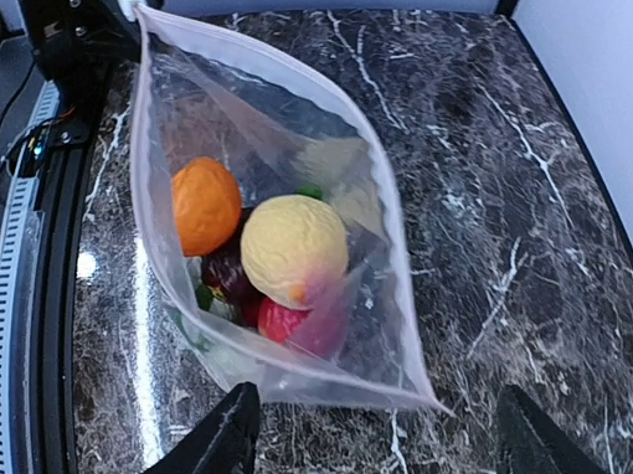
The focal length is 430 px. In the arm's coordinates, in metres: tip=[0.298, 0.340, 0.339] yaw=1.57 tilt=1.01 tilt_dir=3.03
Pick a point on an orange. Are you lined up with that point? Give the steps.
Orange: at (207, 200)
Where the gripper would land, going straight down: (320, 423)
Gap right in the image: about -0.092 m
Gap up in the image: about 0.135 m
Image right, in the arm's axes = (cos(yaw), sin(yaw)) = (cos(1.57), sin(1.57)) = (0.001, 1.000)
Image up, in the arm's axes = (-sin(yaw), cos(yaw)) = (-1.000, 0.001)
Move = gap right * image right + gap up * image up = -0.092 * (0.001, 1.000) + 0.135 * (-1.000, 0.001) = (-0.135, -0.092) m
Target = tip + move = (0.298, 0.340) + (-0.135, -0.092) = (0.163, 0.248) m
Length of the move = sqrt((-0.135)^2 + (-0.092)^2) = 0.163 m
Lined up (within 0.02 m)? 0.163 >= 0.02, so no
